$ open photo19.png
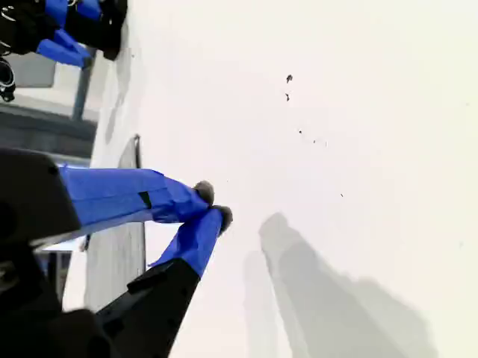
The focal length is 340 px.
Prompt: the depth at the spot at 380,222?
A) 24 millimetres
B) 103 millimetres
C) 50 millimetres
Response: B) 103 millimetres

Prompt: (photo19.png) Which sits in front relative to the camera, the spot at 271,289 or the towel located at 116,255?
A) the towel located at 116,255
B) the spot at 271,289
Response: B) the spot at 271,289

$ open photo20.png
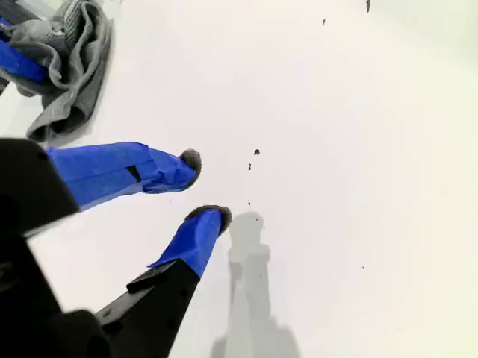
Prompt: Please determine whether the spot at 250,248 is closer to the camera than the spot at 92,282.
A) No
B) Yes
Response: B) Yes

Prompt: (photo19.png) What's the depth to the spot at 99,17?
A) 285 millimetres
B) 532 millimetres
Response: B) 532 millimetres

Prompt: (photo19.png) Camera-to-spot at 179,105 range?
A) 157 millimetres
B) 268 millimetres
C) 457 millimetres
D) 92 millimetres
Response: B) 268 millimetres

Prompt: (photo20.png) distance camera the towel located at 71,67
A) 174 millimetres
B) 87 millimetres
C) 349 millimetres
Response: C) 349 millimetres

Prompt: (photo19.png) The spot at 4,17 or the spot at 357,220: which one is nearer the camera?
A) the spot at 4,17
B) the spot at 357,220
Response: B) the spot at 357,220

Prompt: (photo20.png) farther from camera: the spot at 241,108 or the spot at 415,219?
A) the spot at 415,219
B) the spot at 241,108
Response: B) the spot at 241,108

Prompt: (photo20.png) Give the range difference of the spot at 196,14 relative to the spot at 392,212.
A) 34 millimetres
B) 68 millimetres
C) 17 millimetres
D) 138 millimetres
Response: D) 138 millimetres

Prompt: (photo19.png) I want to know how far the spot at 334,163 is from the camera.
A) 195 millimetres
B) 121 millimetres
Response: B) 121 millimetres

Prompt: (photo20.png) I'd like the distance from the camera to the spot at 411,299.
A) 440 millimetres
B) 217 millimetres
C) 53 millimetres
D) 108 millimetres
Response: D) 108 millimetres

